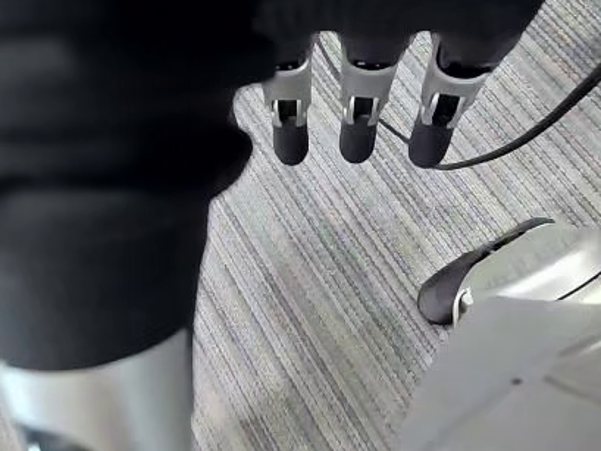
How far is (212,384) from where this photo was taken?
646 millimetres

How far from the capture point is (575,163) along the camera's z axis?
553mm

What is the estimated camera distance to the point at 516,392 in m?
0.166

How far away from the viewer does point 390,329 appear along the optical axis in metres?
0.586

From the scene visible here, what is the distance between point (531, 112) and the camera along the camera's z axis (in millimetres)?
575

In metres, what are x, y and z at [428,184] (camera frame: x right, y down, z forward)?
(0.168, -0.054, 0.600)

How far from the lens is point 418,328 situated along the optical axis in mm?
577

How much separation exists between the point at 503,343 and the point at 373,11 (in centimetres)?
16.1

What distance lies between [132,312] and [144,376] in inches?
0.47

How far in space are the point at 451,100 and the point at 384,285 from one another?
47.7cm

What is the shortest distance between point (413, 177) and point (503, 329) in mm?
427

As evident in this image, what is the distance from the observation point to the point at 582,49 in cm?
56.8

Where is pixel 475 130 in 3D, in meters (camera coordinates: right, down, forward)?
(0.225, -0.123, 0.591)

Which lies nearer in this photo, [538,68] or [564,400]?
[564,400]

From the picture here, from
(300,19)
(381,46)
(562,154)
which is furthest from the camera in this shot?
(562,154)

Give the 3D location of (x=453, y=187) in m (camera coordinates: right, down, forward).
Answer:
(0.197, -0.049, 0.590)

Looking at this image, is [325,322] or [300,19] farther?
[325,322]

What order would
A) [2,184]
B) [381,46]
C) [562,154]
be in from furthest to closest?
[562,154]
[381,46]
[2,184]

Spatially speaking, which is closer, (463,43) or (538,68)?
(463,43)

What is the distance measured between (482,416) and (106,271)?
155 mm

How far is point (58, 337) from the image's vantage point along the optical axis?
0.204 feet

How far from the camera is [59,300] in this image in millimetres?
59
